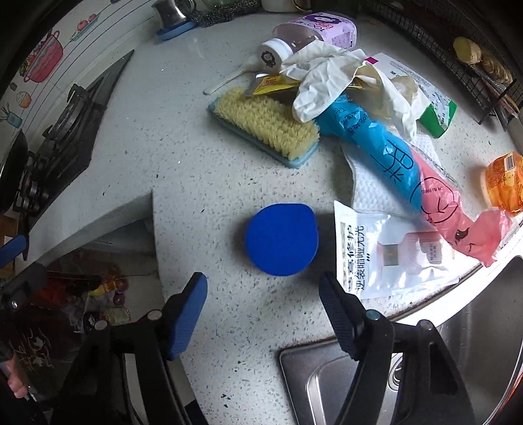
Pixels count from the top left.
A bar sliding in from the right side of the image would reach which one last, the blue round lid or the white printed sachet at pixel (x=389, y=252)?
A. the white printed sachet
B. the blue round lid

B

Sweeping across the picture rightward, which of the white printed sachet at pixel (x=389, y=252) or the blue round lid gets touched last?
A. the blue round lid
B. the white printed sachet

B

